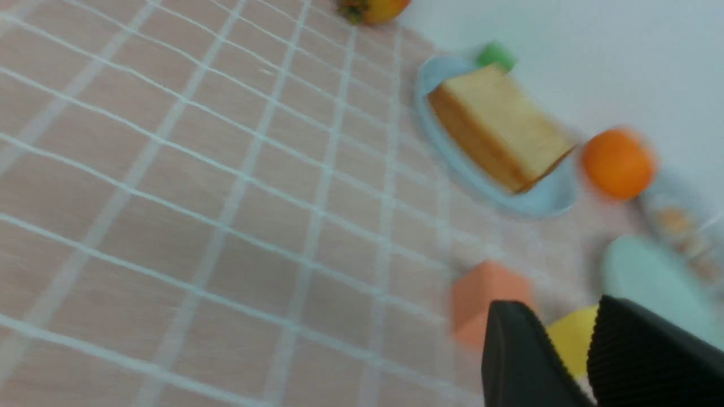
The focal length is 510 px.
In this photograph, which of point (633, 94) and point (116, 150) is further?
point (633, 94)

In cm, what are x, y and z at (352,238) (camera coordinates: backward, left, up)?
(-35.1, 0.9, -2.0)

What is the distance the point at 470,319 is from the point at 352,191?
13.0cm

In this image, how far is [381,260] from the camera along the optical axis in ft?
1.16

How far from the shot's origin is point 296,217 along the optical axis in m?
0.33

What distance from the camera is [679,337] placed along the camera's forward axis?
0.10 m

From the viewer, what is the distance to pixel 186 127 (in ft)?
1.05

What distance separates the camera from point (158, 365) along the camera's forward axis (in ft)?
0.71

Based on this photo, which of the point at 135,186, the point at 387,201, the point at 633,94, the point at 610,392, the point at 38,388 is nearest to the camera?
the point at 610,392

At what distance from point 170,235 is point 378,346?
13.5cm

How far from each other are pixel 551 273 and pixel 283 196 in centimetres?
27.1

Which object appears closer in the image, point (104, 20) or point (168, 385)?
point (168, 385)

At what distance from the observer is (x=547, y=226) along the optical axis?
52.9 centimetres

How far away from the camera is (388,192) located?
40.5 cm

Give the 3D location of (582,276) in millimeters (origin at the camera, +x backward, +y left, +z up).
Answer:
(-489, -206, -64)

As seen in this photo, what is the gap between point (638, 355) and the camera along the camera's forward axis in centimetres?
10.0

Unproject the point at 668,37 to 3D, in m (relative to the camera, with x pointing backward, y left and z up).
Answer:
(-0.538, -0.317, 0.181)

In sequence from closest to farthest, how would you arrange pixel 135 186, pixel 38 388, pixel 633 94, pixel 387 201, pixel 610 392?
1. pixel 610 392
2. pixel 38 388
3. pixel 135 186
4. pixel 387 201
5. pixel 633 94

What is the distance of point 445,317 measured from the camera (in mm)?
359

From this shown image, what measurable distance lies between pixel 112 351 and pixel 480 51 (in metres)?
0.48

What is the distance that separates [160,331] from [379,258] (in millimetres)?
164

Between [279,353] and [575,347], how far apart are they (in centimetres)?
19.4

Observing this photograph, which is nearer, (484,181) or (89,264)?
(89,264)
